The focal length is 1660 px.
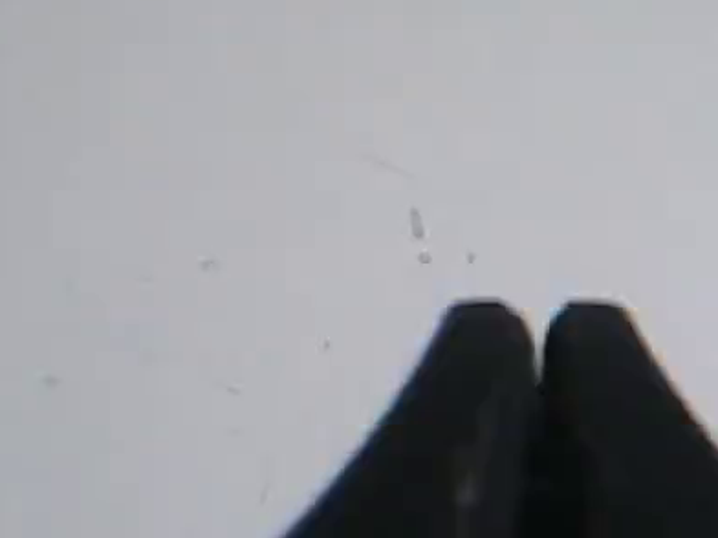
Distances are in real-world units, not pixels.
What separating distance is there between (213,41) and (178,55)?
0.039ft

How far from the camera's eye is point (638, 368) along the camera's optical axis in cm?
10.6

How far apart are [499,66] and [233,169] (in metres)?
0.095

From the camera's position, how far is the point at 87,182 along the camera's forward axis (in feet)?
1.338

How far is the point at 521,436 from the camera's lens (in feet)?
0.320

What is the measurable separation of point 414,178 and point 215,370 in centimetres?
8.7

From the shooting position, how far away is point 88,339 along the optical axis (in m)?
0.373

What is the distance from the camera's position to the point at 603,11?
0.509m

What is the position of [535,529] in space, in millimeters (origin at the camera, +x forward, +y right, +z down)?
(101, 11, 15)

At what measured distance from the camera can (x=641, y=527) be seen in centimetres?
8.5

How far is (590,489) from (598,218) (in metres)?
0.349

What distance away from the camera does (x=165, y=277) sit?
0.390 m

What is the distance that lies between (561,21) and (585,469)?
0.420 meters

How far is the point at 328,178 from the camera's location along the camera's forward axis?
426 mm

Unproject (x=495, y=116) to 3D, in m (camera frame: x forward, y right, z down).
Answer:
(0.460, 0.037, -0.042)

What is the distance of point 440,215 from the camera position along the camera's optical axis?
0.424m

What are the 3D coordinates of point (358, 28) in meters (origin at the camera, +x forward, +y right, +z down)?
(0.475, -0.001, -0.068)
